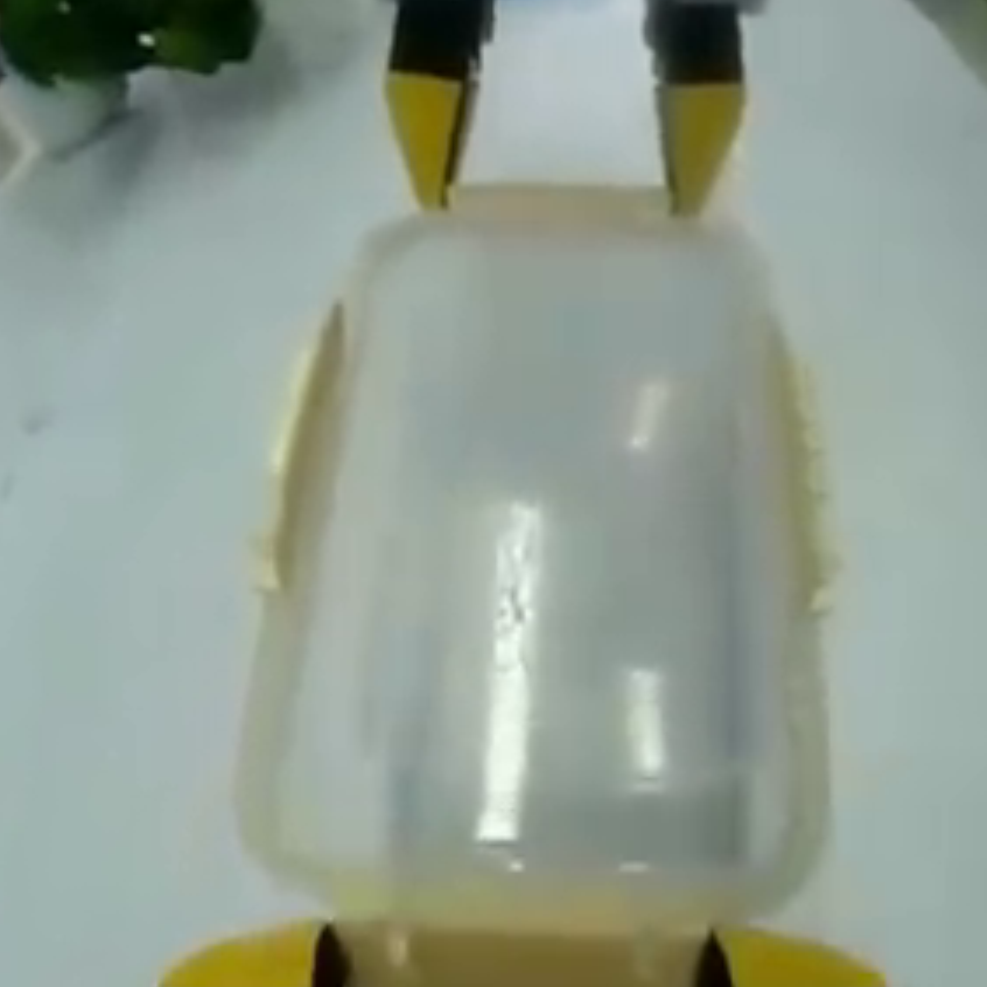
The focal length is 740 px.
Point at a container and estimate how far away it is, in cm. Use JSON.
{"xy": [537, 722], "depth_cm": 18.6}
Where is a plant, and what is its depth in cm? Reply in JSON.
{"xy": [169, 5], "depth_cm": 36.0}
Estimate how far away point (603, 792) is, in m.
0.178
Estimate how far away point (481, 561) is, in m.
0.202
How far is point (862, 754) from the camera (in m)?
0.222
